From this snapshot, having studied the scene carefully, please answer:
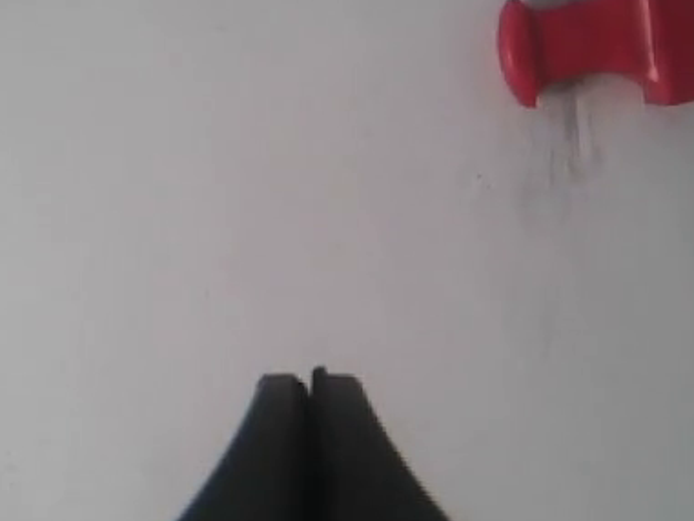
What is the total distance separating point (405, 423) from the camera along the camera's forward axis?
0.25 metres

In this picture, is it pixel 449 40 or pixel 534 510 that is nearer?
pixel 449 40

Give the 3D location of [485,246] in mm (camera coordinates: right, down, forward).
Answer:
(38, -4, 247)

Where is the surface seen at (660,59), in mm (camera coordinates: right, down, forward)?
(76, -49, 222)

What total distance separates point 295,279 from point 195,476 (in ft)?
0.20

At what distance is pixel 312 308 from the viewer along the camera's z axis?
0.24 m

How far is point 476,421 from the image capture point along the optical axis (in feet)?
0.83

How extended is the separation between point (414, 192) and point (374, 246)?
0.060 feet

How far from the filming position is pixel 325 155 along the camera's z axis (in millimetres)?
239

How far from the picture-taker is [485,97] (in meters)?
0.24

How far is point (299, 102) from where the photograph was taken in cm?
23.7

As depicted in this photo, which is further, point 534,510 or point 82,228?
point 534,510

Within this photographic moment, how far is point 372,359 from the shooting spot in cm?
24.9

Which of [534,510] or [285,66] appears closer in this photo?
[285,66]

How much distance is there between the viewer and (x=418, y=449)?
0.833ft

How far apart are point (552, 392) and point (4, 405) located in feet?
0.49

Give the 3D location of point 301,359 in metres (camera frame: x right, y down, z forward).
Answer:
(-0.013, 0.027, 0.247)

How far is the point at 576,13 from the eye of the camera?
0.746ft

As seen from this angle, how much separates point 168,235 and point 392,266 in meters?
0.06

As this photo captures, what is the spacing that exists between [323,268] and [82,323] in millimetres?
67

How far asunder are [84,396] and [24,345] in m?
0.02
